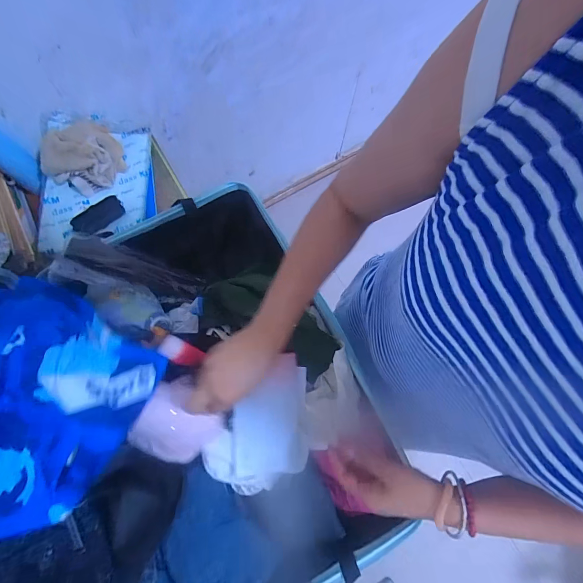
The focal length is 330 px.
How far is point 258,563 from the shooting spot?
0.502 meters

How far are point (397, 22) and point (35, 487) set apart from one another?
1.429m

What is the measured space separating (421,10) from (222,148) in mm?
778

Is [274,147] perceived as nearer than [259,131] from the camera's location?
No

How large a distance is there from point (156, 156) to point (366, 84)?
0.879 meters

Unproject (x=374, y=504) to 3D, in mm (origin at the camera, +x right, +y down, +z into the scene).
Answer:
(95, 248, 395)

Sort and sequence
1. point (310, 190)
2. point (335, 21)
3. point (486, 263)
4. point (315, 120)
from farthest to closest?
1. point (310, 190)
2. point (315, 120)
3. point (335, 21)
4. point (486, 263)

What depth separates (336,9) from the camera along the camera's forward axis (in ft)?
2.696

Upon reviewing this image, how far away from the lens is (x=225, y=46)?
0.751 meters

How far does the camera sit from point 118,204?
26.99 inches

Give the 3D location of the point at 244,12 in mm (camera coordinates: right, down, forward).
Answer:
(-107, -621, 697)

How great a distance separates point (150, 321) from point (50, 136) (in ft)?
1.534

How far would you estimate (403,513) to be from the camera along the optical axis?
0.387 meters

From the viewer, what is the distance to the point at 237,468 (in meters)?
0.490

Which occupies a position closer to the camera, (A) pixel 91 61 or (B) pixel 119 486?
(B) pixel 119 486

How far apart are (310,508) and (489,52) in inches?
24.19

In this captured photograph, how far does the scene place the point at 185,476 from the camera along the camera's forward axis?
0.511 meters

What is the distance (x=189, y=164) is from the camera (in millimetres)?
1077

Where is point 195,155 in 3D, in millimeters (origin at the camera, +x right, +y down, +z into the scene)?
(-325, -456, 1057)

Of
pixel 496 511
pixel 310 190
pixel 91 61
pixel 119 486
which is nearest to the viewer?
pixel 496 511

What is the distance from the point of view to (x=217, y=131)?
1.023 meters

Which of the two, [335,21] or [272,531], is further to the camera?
[335,21]

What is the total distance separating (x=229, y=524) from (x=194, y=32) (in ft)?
3.134
